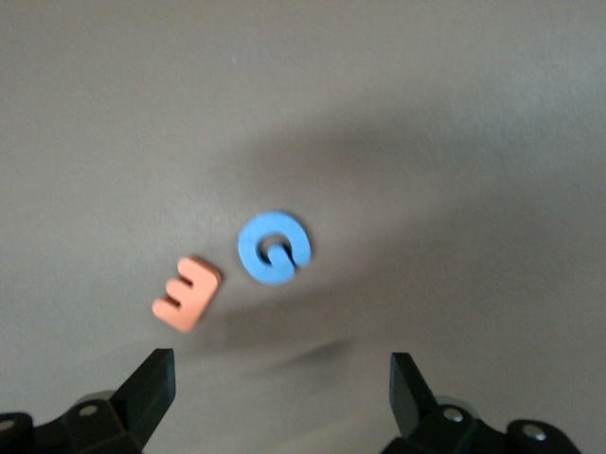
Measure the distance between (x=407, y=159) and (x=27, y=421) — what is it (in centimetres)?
16.6

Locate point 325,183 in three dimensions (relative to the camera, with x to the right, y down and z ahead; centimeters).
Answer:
(0.9, -2.2, 16.9)

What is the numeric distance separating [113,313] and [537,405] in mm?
209

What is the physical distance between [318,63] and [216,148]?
0.061 m

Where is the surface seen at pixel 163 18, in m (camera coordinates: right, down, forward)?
(-0.064, -0.096, 0.164)

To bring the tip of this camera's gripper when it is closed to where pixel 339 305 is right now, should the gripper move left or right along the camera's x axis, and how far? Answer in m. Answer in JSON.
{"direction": "right", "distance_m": 0.026}

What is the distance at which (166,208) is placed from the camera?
17.1cm

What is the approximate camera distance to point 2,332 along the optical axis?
175 millimetres

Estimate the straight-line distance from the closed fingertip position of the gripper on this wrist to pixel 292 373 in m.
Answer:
0.014

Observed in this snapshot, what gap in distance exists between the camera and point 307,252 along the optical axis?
0.170 m

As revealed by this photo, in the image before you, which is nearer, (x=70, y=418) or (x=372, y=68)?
(x=70, y=418)

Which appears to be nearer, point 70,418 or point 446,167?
point 70,418

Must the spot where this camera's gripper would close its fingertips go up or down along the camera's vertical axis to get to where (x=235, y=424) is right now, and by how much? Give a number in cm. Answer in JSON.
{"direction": "down", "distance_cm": 3.2}

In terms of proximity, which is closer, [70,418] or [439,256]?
[70,418]

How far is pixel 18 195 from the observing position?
17.0 centimetres

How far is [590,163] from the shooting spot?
16.8 centimetres

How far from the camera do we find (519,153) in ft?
0.552

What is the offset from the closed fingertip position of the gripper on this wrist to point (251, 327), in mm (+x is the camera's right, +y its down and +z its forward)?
(-16, -16, 10)

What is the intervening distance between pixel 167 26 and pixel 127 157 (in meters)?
0.062

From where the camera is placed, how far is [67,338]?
0.575 ft

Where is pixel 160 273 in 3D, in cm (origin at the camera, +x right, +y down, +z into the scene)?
(-6.9, 2.0, 17.3)

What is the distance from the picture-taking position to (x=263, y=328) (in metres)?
0.174

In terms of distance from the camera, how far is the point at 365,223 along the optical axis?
0.560 ft

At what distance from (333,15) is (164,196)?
113 mm

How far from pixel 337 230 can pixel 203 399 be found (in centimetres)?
10.5
